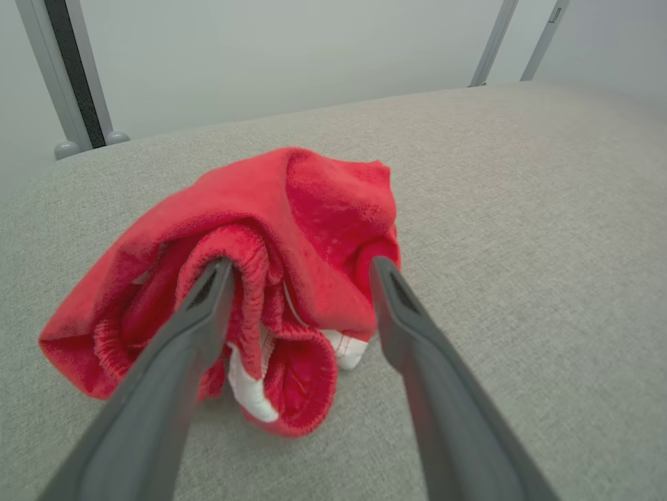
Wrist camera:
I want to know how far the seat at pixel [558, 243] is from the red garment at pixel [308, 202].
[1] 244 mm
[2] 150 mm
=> [1] 244 mm
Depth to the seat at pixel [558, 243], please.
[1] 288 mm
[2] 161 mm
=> [1] 288 mm
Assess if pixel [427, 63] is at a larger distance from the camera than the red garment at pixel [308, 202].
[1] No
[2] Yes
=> [2] Yes
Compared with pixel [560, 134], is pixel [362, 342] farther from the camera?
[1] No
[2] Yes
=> [1] No
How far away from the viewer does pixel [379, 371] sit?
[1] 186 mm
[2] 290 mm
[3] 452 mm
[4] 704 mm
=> [1] 186 mm
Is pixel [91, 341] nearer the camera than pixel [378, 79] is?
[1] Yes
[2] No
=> [1] Yes
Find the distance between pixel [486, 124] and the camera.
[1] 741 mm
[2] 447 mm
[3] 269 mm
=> [2] 447 mm
